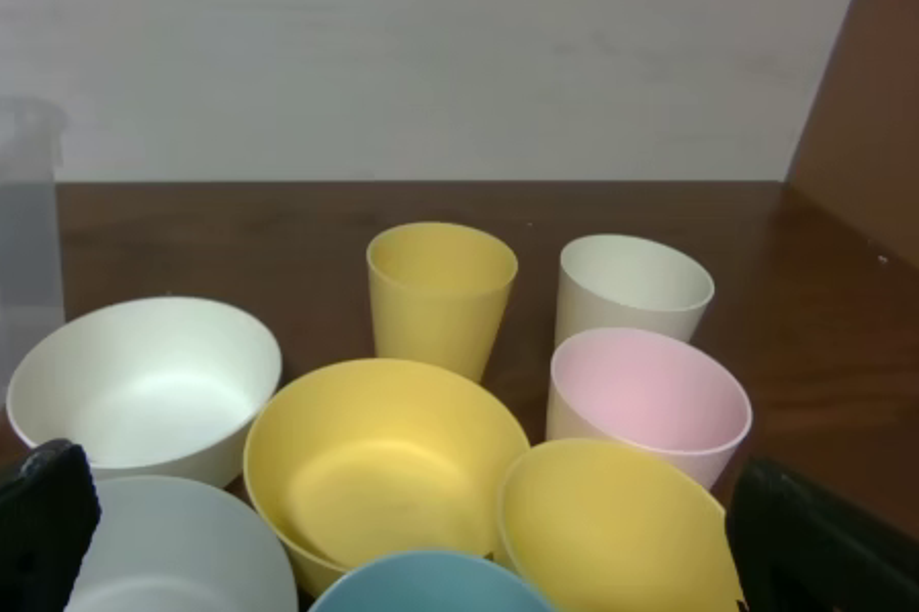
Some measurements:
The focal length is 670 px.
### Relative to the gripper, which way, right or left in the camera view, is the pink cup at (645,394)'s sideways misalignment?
right

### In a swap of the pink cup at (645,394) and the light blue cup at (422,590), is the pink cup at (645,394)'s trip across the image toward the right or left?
left

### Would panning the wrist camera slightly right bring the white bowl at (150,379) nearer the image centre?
no

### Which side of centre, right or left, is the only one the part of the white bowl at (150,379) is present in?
left

